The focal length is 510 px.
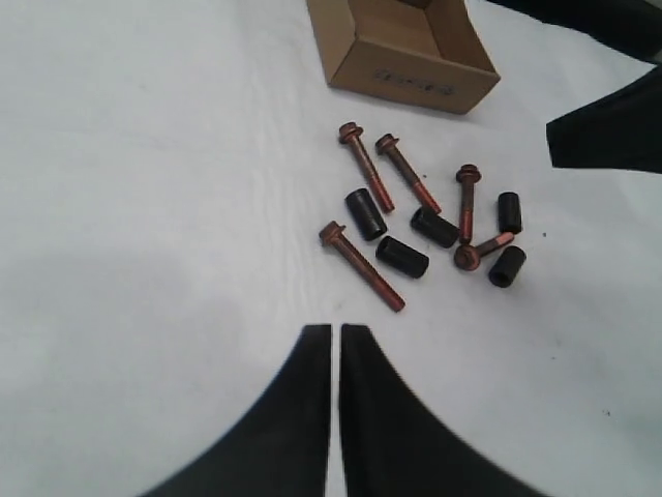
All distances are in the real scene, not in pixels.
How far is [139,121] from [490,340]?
11.37 inches

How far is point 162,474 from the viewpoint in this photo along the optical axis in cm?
25.0

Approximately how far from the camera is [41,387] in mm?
247

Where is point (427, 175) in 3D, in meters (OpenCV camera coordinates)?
(0.082, -0.043, 0.435)

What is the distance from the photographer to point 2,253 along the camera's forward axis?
0.883 ft

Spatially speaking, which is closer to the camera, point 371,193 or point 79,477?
point 79,477

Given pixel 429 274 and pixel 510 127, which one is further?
pixel 510 127

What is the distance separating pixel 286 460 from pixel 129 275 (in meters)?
0.250

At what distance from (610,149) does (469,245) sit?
18.2cm

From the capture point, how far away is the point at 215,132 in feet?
1.205

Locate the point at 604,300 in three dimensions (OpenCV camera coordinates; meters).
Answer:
(0.238, 0.065, 0.450)

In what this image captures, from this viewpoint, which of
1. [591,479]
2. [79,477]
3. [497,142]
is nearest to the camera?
[79,477]

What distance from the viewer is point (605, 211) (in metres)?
0.524

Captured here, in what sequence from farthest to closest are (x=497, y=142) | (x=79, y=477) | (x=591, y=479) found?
1. (x=497, y=142)
2. (x=591, y=479)
3. (x=79, y=477)

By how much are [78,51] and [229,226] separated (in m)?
0.161

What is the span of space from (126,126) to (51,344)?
0.489 ft

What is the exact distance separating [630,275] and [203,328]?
1.327 feet

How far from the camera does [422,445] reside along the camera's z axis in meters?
0.070

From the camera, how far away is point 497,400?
344 mm

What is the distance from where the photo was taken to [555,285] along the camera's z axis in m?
0.434

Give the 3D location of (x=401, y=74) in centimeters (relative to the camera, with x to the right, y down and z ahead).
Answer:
(5.8, -12.7, 42.7)

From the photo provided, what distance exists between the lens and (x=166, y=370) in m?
0.274

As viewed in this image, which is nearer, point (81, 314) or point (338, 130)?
point (81, 314)
